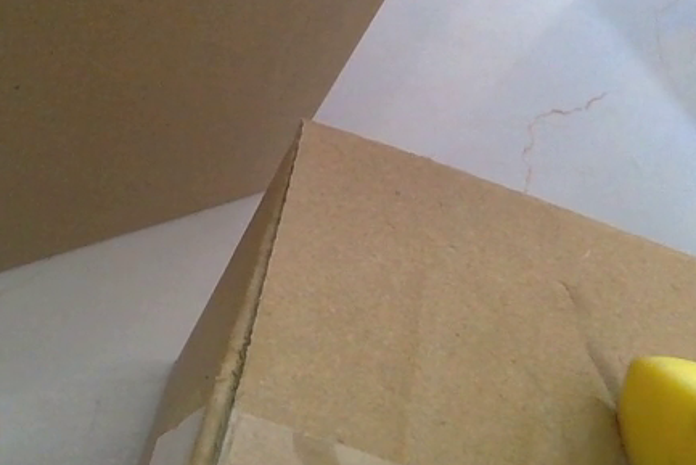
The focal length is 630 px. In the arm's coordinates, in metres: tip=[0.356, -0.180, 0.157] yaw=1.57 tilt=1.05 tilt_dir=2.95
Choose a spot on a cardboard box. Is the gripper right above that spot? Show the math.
Cardboard box: at (418, 333)
Where the gripper would land: (304, 392)
Error right in the image: about 0.015 m
Error up in the image: about 0.008 m
Image right, in the arm's axes = (cos(yaw), sin(yaw)) = (cos(1.57), sin(1.57)) = (0.001, 1.000)
Image up, in the arm's axes = (-sin(yaw), cos(yaw)) = (-1.000, 0.001)
Move = error right * image right + error up * image up = 0.015 * (0.001, 1.000) + 0.008 * (-1.000, 0.001) = (-0.008, 0.015) m
Goal = tip + move = (0.356, -0.180) + (-0.008, 0.015) = (0.348, -0.165) m
Length of the move = sqrt((-0.008)^2 + 0.015^2) = 0.017 m
Lined up (within 0.02 m)? 0.017 < 0.02, so yes
